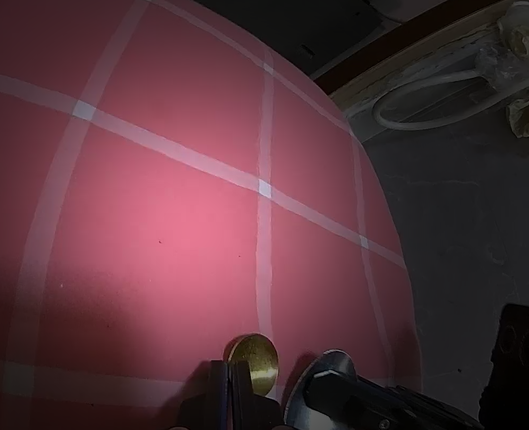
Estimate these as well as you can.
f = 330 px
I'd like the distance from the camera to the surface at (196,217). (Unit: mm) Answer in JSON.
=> {"estimate_mm": 137}
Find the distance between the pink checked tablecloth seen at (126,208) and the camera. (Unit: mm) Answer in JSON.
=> {"estimate_mm": 115}
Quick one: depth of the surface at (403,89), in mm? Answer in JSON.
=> {"estimate_mm": 570}
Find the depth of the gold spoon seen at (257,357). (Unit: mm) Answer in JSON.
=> {"estimate_mm": 123}
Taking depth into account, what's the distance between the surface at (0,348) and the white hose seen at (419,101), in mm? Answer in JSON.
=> {"estimate_mm": 842}
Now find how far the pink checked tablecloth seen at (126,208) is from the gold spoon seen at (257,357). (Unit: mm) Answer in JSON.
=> {"estimate_mm": 78}
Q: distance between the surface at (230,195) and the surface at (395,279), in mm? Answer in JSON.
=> {"estimate_mm": 169}
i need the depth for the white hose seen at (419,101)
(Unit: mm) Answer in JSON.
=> {"estimate_mm": 701}
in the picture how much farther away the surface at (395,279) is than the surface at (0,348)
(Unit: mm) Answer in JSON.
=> {"estimate_mm": 192}
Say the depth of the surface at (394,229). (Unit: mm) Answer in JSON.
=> {"estimate_mm": 294}
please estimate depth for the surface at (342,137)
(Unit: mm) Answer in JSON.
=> {"estimate_mm": 271}
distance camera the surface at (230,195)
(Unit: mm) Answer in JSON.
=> {"estimate_mm": 158}
